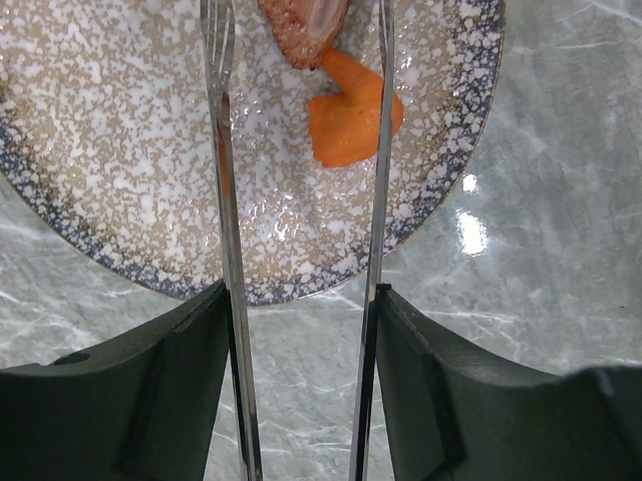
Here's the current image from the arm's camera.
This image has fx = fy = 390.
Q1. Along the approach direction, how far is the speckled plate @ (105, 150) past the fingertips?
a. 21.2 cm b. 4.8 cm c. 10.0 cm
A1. c. 10.0 cm

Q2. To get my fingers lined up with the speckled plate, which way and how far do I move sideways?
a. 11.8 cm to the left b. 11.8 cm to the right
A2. a. 11.8 cm to the left

